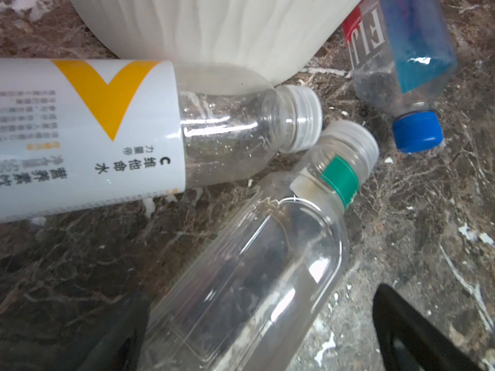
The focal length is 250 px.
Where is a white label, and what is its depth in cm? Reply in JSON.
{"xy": [37, 137], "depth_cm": 9.6}
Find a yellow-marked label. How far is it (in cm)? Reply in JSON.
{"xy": [106, 97], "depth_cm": 10.2}
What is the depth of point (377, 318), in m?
0.093
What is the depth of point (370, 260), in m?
0.188
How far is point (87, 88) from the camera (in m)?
0.100
